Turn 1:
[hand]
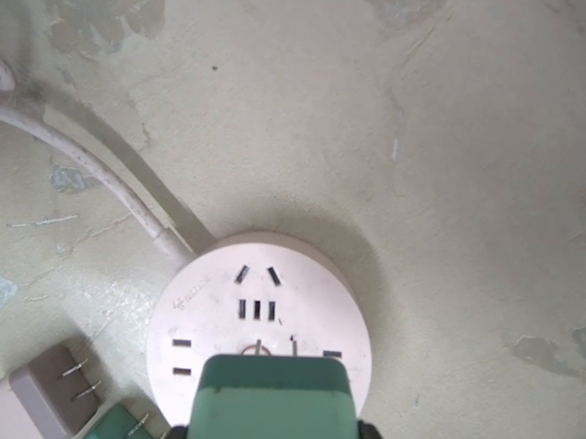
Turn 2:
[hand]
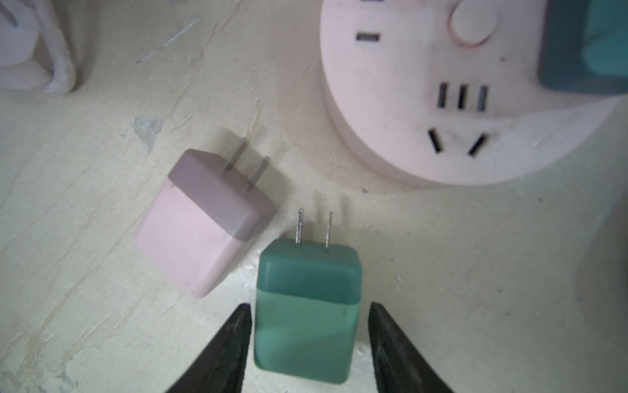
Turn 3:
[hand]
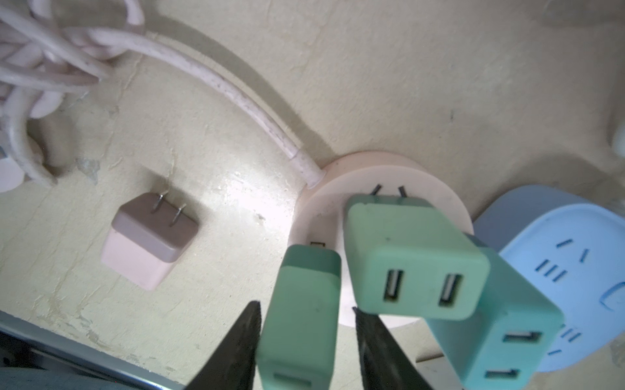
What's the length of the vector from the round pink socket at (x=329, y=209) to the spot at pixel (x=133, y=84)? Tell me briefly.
About 12.8 centimeters.
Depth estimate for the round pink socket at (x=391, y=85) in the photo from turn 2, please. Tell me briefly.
The depth is 7.6 centimeters.
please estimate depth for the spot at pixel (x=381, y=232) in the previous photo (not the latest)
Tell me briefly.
Its depth is about 10.6 centimeters.
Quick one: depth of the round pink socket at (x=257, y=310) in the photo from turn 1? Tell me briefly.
I'd say 15.8 centimeters.
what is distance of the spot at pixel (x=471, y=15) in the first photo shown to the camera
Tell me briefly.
About 17.3 centimeters.
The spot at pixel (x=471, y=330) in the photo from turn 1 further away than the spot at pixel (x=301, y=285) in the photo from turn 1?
yes
